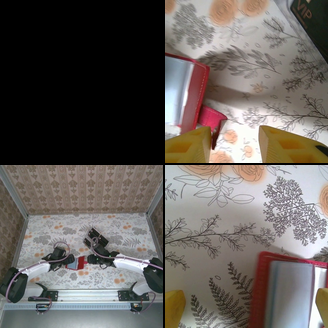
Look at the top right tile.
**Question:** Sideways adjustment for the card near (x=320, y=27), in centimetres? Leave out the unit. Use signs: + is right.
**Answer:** +7.1

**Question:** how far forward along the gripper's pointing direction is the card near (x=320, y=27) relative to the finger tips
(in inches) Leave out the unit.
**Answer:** 1.8

